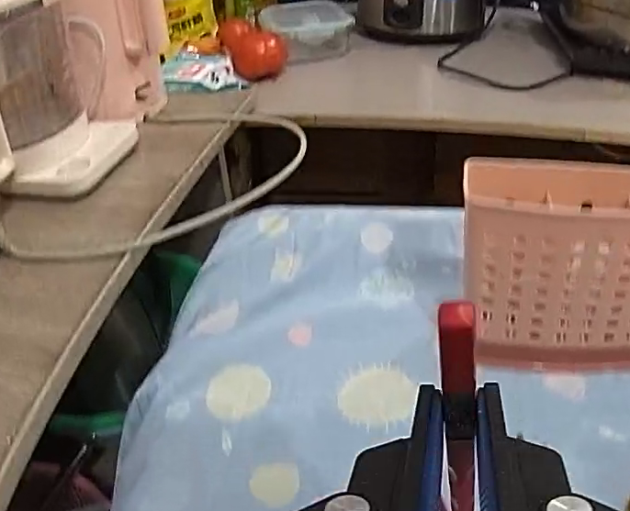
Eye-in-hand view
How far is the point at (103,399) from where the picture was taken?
Roughly 0.662 m from the viewpoint.
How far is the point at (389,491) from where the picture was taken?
Roughly 0.084 m from the viewpoint.
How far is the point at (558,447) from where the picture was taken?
Roughly 0.347 m from the viewpoint.
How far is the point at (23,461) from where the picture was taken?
Roughly 0.329 m from the viewpoint.
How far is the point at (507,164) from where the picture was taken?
Roughly 0.386 m from the viewpoint.
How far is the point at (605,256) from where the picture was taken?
Roughly 0.336 m from the viewpoint.
